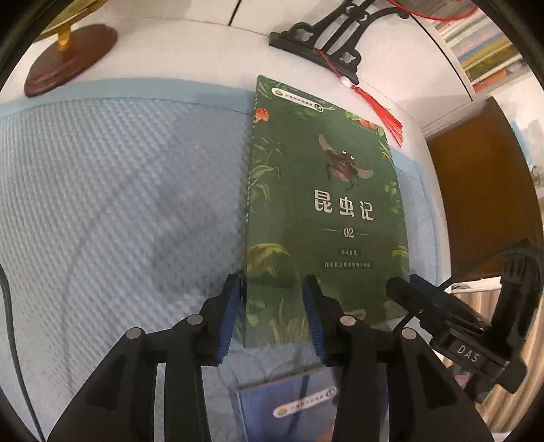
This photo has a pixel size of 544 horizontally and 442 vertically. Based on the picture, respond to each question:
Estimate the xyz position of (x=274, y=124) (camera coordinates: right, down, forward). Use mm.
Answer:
(4, -77, 144)

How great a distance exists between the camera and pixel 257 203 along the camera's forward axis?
0.125m

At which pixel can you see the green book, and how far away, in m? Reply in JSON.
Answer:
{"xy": [323, 211], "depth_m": 0.144}

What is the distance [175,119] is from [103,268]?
10.5 centimetres

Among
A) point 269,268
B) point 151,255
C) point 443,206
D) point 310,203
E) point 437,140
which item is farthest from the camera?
point 437,140

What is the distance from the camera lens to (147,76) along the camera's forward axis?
0.117 meters

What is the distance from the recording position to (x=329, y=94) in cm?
20.5

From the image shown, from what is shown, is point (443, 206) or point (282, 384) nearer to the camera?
point (282, 384)

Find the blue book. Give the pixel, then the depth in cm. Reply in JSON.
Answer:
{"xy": [299, 405], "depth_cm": 11.1}

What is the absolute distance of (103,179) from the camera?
9.3cm

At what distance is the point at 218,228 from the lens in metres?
0.118

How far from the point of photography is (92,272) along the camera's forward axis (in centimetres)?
8.2

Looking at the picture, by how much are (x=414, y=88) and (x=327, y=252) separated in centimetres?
41.2

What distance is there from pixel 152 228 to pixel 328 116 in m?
0.172

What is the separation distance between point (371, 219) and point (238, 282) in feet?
0.391

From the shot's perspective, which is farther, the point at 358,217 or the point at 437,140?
the point at 437,140

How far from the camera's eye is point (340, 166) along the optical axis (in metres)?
0.160

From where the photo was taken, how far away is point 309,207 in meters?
0.140

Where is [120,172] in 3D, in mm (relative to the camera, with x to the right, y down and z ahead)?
(-89, -33, 99)
